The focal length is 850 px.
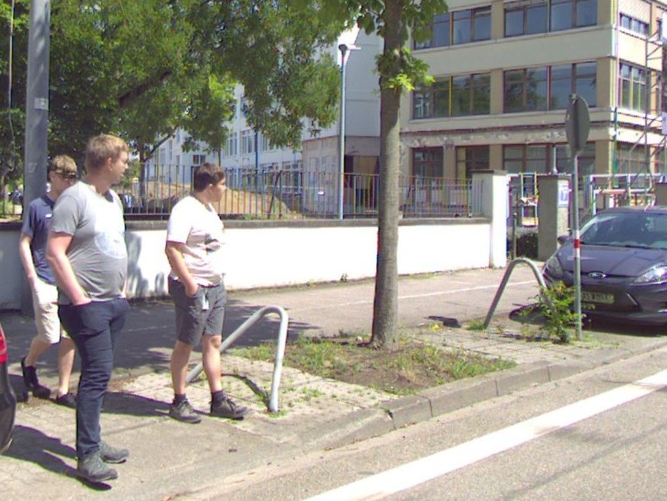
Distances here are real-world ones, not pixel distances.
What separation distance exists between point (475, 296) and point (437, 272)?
10.2 feet

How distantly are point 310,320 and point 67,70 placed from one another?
1212 cm

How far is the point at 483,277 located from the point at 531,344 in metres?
6.35

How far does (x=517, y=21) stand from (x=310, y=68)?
34.2m

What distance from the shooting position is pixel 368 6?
8148 mm

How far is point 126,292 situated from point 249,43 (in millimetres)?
21224

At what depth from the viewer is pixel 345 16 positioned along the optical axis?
8.32m

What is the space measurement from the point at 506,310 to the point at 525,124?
4061 cm

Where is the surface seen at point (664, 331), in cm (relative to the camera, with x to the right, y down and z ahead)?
(371, 87, 1112)

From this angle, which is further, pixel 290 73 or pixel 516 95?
pixel 516 95

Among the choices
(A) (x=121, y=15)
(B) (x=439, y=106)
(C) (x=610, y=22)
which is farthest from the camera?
(B) (x=439, y=106)

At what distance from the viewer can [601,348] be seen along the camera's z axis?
9666mm

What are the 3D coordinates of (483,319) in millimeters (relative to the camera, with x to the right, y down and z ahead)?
(1695, 764, 10860)

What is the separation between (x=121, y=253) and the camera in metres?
4.71

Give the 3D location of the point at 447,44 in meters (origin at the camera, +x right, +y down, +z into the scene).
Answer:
(6.58, -12.01, 53.37)

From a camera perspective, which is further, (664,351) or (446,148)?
(446,148)

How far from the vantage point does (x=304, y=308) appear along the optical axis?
427 inches

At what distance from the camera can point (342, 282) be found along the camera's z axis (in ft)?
45.4

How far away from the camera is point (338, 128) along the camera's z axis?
6674cm

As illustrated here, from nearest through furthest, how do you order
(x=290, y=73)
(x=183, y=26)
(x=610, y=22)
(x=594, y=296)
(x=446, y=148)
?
(x=594, y=296) → (x=183, y=26) → (x=290, y=73) → (x=610, y=22) → (x=446, y=148)

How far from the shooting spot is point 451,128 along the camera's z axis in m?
53.7

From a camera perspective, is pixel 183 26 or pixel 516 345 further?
pixel 183 26

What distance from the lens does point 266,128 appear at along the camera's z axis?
27475mm
